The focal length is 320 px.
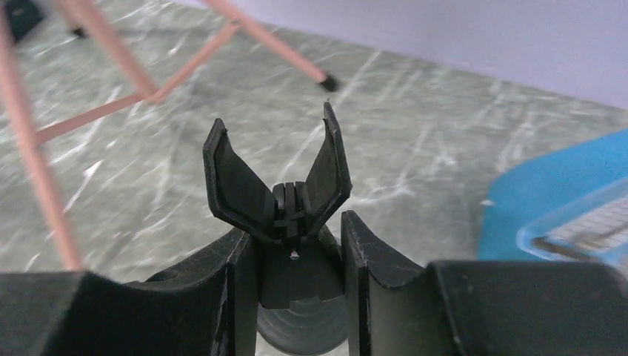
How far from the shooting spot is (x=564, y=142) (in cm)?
38.1

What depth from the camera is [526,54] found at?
38.8cm

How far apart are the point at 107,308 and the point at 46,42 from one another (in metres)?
0.597

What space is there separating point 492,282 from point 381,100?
1.301 ft

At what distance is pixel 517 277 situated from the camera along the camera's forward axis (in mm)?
33

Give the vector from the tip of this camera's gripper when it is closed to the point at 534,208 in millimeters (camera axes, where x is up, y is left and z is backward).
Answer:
(-8, -186, -118)

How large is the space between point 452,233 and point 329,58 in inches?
10.75

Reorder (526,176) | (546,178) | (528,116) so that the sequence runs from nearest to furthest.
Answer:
(546,178) → (526,176) → (528,116)

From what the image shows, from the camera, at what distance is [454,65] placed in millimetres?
431

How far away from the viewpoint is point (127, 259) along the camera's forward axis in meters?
0.332

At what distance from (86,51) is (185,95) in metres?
0.175

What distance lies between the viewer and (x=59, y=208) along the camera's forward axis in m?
0.268

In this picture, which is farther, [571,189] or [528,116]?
[528,116]

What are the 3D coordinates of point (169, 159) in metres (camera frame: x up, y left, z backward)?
(0.021, 0.178, -0.380)

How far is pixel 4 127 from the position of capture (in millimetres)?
400

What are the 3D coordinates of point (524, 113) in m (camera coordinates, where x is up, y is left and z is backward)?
(0.078, -0.256, -0.399)

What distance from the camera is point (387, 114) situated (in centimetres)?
40.1

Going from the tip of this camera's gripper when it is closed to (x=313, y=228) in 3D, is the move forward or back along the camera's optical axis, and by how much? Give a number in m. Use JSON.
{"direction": "back", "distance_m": 0.040}

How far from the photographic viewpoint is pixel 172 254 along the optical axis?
1.094 ft

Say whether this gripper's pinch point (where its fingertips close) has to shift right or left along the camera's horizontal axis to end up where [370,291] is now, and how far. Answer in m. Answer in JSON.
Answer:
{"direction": "right", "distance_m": 0.017}

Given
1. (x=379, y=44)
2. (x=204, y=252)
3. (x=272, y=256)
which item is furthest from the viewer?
(x=379, y=44)

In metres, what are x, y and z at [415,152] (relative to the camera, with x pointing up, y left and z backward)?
(0.028, -0.112, -0.379)

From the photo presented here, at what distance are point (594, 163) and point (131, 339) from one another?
285mm

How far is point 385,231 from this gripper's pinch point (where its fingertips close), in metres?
0.210

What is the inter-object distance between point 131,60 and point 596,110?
542 millimetres

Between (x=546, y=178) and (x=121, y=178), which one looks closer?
(x=546, y=178)
